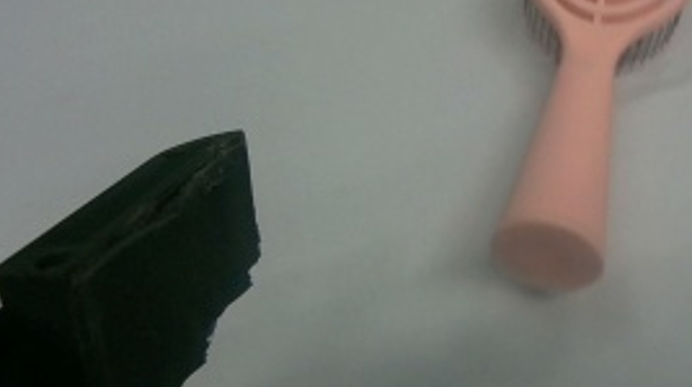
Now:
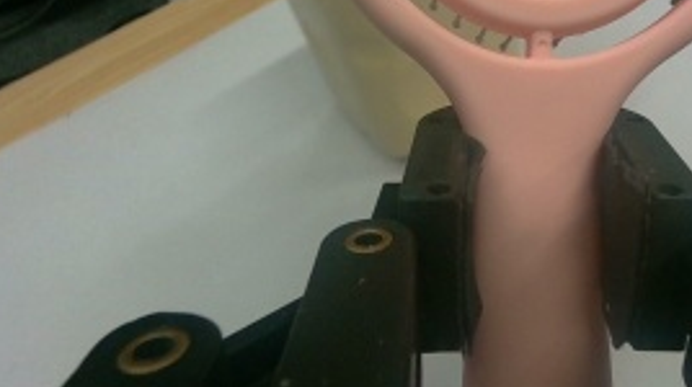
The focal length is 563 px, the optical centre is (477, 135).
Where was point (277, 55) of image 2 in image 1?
out of view
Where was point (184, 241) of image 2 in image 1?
out of view
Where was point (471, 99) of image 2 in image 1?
moved
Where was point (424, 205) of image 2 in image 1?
on the gripper
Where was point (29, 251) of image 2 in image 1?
out of view
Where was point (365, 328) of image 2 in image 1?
on the gripper
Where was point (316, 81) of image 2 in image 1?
out of view
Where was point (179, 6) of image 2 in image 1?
out of view
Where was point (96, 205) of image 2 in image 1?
out of view
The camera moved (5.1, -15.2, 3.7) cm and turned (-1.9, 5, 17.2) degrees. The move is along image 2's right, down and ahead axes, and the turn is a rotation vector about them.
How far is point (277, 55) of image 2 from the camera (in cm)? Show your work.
In image 1: out of view, so can't triangulate
Depth ≈ 34.5 cm
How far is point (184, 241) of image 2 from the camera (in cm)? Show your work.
In image 1: out of view, so can't triangulate
Depth ≈ 26.6 cm
